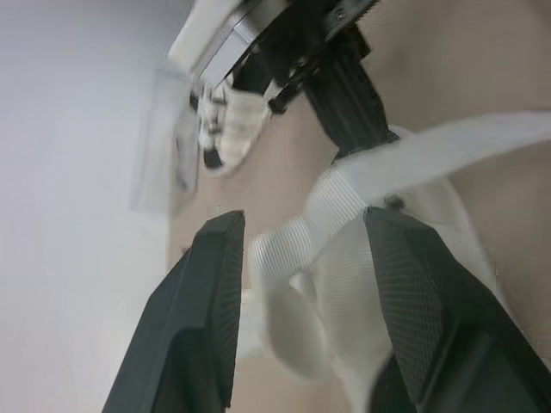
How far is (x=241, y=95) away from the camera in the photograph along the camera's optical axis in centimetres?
36.3

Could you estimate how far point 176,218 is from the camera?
717 millimetres

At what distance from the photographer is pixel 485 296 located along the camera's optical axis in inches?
2.45

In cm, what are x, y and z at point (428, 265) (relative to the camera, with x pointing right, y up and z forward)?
(3.0, -1.2, 6.7)

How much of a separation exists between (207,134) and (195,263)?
352 mm

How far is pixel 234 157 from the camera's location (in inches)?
16.63

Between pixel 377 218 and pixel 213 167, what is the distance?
15.08 inches

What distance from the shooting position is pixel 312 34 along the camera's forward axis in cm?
15.2

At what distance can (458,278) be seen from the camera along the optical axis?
0.210ft

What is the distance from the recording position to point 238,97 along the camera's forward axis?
364 mm

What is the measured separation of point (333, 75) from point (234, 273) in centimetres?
12.8

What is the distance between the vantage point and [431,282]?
0.064m

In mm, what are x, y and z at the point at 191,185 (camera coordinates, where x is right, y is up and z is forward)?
(-156, 37, 618)

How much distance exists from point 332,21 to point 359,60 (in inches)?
1.17

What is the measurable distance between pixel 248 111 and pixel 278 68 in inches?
8.66

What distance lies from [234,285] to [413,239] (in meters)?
0.041

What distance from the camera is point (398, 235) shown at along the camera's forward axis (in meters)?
0.078

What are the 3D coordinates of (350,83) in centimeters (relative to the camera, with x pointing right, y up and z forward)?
(3.7, 6.1, 17.0)
